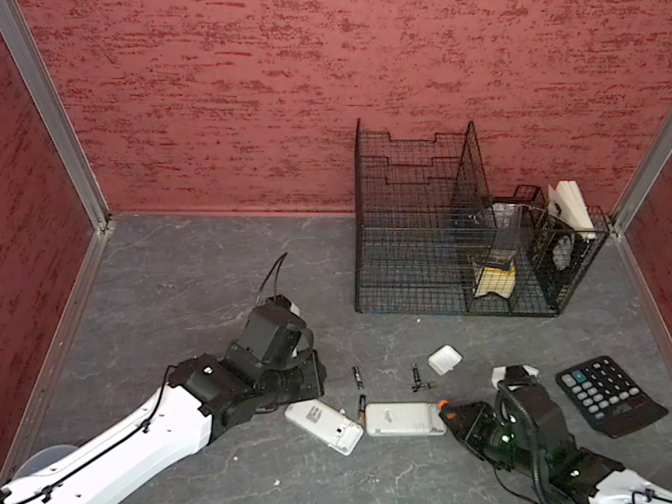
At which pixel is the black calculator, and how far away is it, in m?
(599, 387), 0.952 m
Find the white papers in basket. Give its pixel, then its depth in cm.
(564, 200), 99.8 cm
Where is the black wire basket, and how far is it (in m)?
(431, 238), 1.205 m
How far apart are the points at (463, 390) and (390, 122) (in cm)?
53.0
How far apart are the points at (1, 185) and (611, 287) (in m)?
1.166
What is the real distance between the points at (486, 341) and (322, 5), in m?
0.663
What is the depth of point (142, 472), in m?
0.501
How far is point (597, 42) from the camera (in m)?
0.957
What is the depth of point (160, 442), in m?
0.508
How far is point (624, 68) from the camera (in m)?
0.996
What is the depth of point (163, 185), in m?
1.213
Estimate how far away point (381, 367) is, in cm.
99.3
